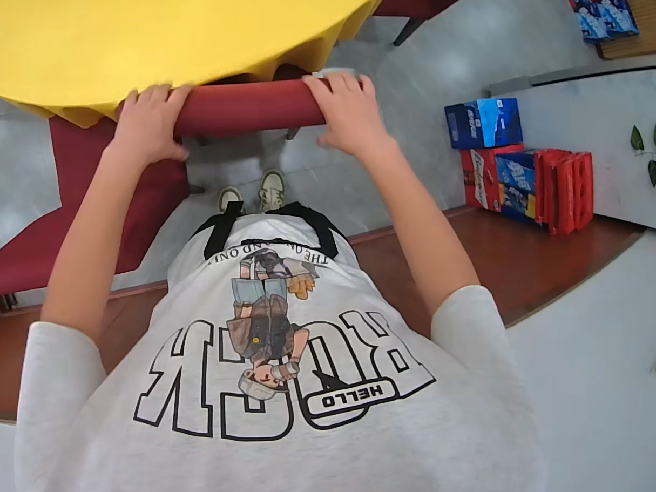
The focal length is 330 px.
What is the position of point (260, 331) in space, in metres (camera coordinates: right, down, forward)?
(-0.055, 0.073, 0.271)

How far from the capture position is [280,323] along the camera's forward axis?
11.28 inches

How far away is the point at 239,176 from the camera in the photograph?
4.515 feet

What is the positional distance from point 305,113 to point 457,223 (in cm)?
128.9

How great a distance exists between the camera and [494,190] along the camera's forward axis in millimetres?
1427

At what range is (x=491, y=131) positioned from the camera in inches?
52.53

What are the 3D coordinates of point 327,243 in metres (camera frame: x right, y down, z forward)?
(-0.002, -0.003, 0.526)

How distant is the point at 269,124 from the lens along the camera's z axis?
0.483m

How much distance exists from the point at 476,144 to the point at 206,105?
1362 millimetres

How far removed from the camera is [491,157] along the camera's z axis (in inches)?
55.10

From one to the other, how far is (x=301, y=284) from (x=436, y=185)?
149.9 cm

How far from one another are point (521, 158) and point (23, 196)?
2258 mm

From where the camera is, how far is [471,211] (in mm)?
1598

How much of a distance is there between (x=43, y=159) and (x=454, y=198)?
208.9cm

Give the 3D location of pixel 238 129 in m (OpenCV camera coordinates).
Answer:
(-0.131, -0.177, 0.468)

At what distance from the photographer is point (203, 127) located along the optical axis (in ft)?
1.453

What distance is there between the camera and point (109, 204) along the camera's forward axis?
0.309 metres

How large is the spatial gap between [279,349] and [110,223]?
236mm
